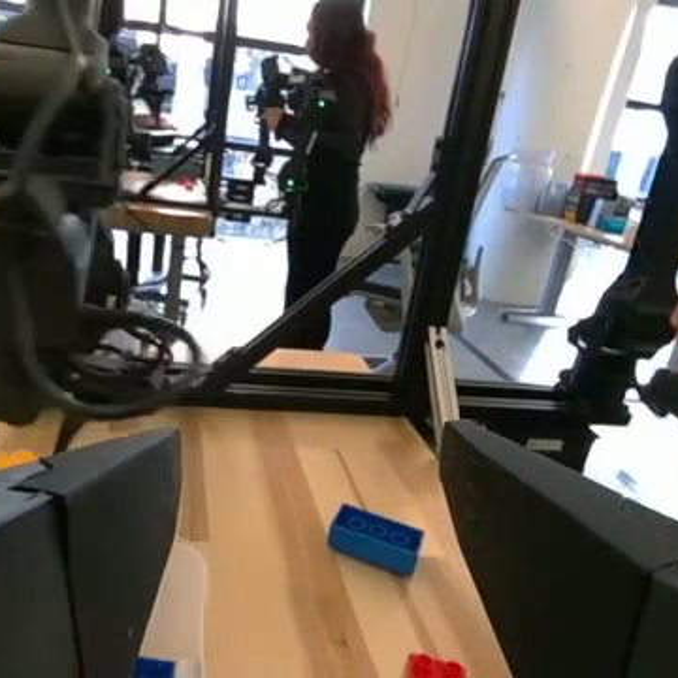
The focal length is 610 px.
- would 5in of forward travel leave the gripper short of the blue block @ (375, 539)
True or false?
= true
- How far should you strafe to line up with the blue block @ (375, 539), in inches?
= right 3.0
- In the wrist camera's image, what's the vertical gap between the blue block @ (375, 539) and the gripper's pointing direction, in inches?
= down 9.0
